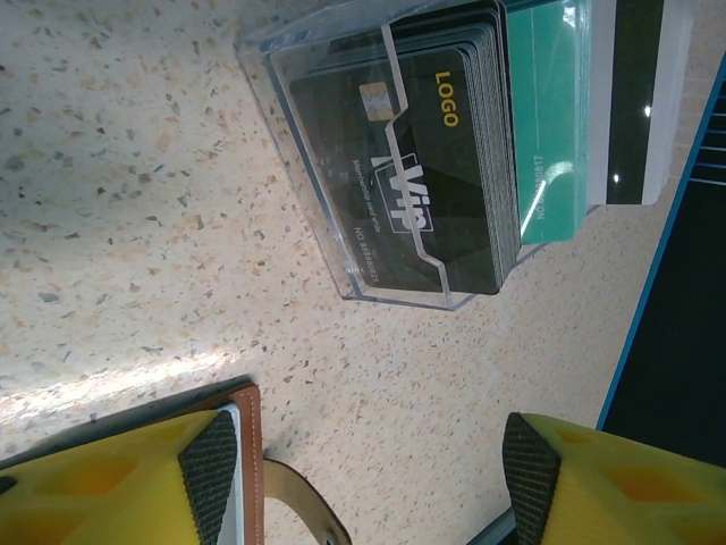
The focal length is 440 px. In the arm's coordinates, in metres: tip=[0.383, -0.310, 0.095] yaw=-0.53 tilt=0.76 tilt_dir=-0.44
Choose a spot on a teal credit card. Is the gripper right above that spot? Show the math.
Teal credit card: pixel (542, 34)
Going straight down, the gripper lands at: (204, 304)
Gap right in the picture: about 0.089 m
Gap up in the picture: about 0.081 m
Picture right, in the arm's axes = (cos(yaw), sin(yaw)) = (cos(-0.53), sin(-0.53)) = (0.863, -0.506)
Picture up, in the arm's axes = (-sin(yaw), cos(yaw)) = (0.506, 0.863)
Move = gap right * picture right + gap up * picture up = 0.089 * (0.863, -0.506) + 0.081 * (0.506, 0.863) = (0.118, 0.025) m
Goal = tip + move = (0.383, -0.310) + (0.118, 0.025) = (0.501, -0.285) m
Distance to move = sqrt(0.118^2 + 0.025^2) = 0.121 m
Lined up (within 0.02 m)? 0.121 >= 0.02, so no
